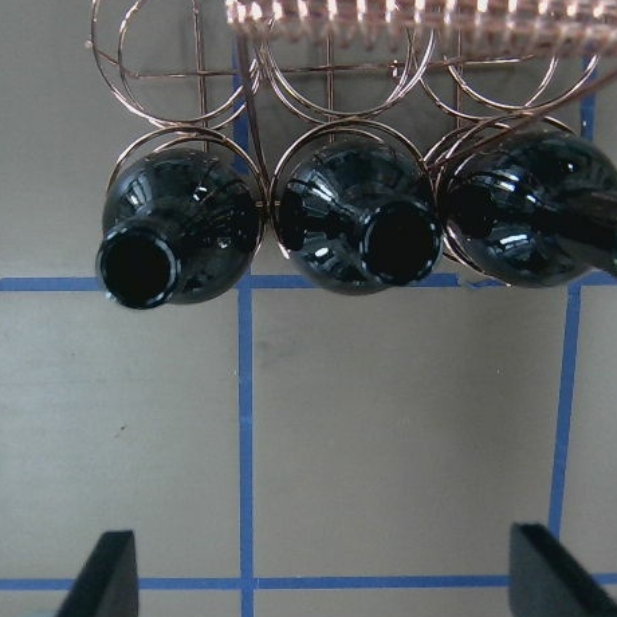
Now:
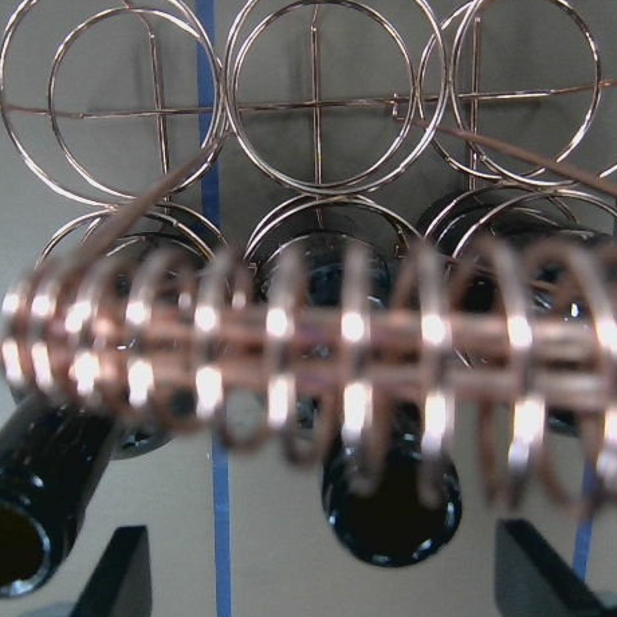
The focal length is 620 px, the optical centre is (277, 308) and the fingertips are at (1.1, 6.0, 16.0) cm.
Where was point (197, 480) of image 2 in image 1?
[225, 395]
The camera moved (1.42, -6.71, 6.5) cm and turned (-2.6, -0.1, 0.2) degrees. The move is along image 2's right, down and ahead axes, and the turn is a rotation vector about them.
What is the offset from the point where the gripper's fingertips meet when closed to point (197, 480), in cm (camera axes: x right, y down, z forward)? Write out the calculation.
In image 1: (225, 395)
Lens distortion: small
Without the rotation = (225, 395) rotated by (2.6, 0.1, -0.2) degrees = (227, 367)
Shift in y = 367 - 480 = -113 px
Pixels from centre = 367 - 308 = 59 px
Depth = (focal length * move down - pixels from centre * move ahead) / shift = (620 * (-6.71) - 59 * 6.5) / (-113) = (-4160.2 - 383.5) / (-113) = -4543.7 / (-113) = 40.2 cm
Right of the camera = (x - centre x) * depth / focal length = (197 - 277) * 40.2 / 620 = -5.2 cm
Down from the camera = (y - centre y) * depth / focal length = (480 - 308) * 40.2 / 620 = 11.2 cm
From the fingertips = (right, down, depth) - fingertips = (-5.2, 11.2, 40.2) - (1.1, 6.0, 16.0) = (-6.3, 5.2, 24.2) cm
Is that point where the fingertips would close? no
